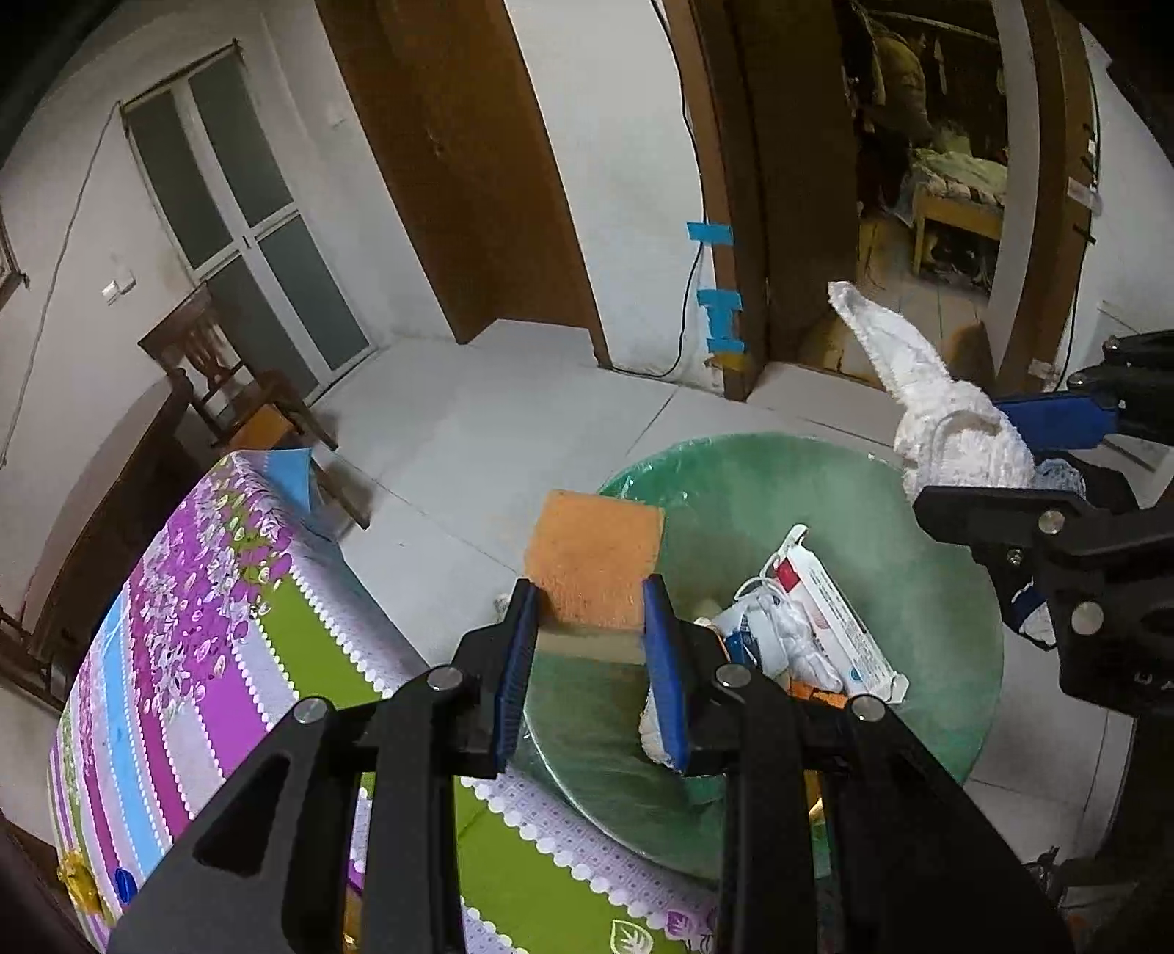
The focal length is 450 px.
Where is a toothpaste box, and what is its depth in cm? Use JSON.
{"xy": [837, 624], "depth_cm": 24.8}
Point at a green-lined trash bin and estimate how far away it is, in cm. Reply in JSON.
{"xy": [947, 588], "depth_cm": 18.6}
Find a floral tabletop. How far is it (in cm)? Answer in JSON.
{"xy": [243, 602], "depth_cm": 26.0}
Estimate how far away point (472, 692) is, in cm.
7.7
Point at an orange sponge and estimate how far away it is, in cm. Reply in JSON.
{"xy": [595, 566], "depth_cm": 13.0}
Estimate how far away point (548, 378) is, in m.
1.666
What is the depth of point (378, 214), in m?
1.639
